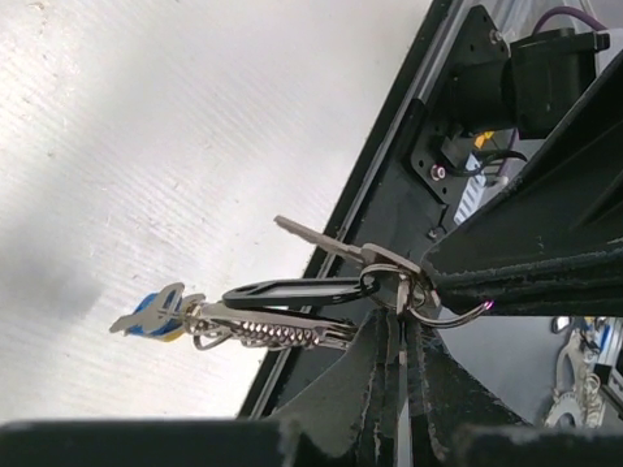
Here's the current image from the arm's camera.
Assess if pixel 151,289 is at a larger distance from the camera than pixel 489,432. Yes.
Please tell me the depth of pixel 146,432 as seen from the camera. Use centimetres. 3.5
What distance is there between pixel 146,432 and pixel 151,289? Use centimetres. 31.6
i need the depth for pixel 5,37
Use centimetres. 29.7
Quick check: how far is pixel 376,31 from pixel 444,267? Use centimetres. 36.6
Find the depth of pixel 376,31. Use centimetres. 45.2
